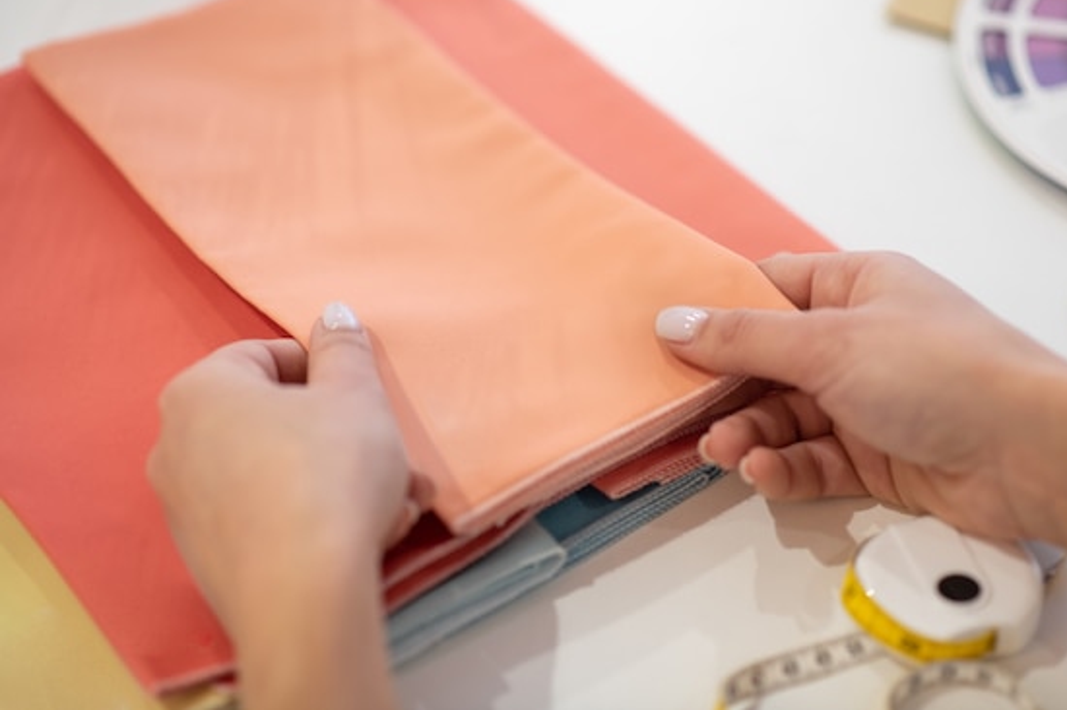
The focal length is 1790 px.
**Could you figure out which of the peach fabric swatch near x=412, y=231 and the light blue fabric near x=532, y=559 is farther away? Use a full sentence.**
Checking the peach fabric swatch near x=412, y=231 against the light blue fabric near x=532, y=559, the farther from the camera turns out to be the peach fabric swatch.

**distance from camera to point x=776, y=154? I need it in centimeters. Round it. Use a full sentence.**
Point x=776, y=154 is at a depth of 78 cm.

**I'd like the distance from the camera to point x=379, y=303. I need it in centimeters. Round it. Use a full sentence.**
From the lens, point x=379, y=303 is about 65 cm away.

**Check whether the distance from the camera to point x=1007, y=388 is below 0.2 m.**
no

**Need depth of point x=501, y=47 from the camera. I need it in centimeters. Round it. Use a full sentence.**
Looking through the camera, point x=501, y=47 is about 82 cm away.

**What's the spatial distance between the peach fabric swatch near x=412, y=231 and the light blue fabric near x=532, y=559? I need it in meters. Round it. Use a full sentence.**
The direct distance between the peach fabric swatch near x=412, y=231 and the light blue fabric near x=532, y=559 works out to 0.16 m.

